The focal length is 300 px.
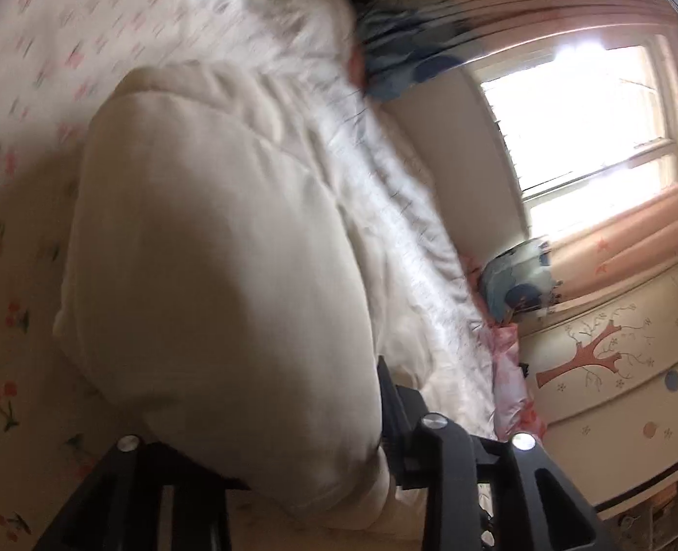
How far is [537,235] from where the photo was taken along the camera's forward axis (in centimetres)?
123.8

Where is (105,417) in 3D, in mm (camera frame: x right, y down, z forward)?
(-92, 54, 82)

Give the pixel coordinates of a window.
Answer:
(584, 127)

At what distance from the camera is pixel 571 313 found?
1.459 meters

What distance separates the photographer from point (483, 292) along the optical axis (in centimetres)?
134.0

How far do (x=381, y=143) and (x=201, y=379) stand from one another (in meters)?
0.845

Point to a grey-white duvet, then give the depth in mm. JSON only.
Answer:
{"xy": [399, 220], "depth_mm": 731}

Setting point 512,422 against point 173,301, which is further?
point 512,422

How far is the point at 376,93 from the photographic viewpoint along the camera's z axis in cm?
87.7

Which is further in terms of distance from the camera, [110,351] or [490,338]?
[490,338]

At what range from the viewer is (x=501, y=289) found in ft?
4.350

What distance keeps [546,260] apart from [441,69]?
3.193ft

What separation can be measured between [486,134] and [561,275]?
0.774 meters

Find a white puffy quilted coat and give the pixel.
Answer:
(228, 268)

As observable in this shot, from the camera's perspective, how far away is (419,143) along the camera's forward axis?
1.051 meters

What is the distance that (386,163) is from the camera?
2.424 ft

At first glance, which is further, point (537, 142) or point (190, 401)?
point (537, 142)

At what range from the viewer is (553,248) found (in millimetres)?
1149

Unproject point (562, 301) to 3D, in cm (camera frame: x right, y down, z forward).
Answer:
(123.5, 11.8, 132.1)
